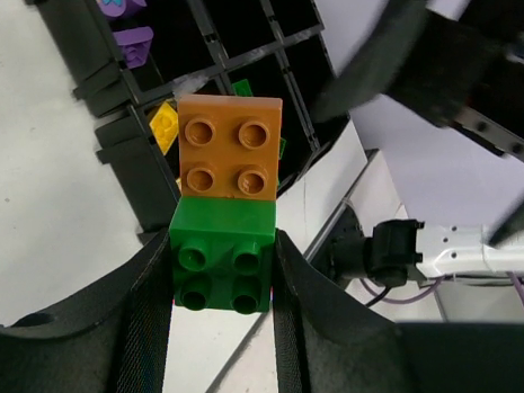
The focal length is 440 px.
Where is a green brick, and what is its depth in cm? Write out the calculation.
Location: (221, 238)
Endpoints: (217, 308), (224, 198)
Apparent span = sqrt((224 - 217)^2 + (308 - 198)^2) = 110 px
Actual span: about 3.4 cm
Distance = focal length * actual span / apparent span = 440 * 3.4 / 110 = 13.6 cm
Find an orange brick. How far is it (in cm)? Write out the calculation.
Location: (228, 132)
Endpoints: (226, 197), (230, 97)
Apparent span = sqrt((230 - 226)^2 + (197 - 97)^2) = 100 px
Actual span: about 3.2 cm
Distance = focal length * actual span / apparent span = 440 * 3.2 / 100 = 14.1 cm
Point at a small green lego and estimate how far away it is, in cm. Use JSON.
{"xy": [243, 83], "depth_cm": 55.1}
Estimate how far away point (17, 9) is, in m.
0.373
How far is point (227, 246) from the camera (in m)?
0.129
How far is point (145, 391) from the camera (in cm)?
10.4
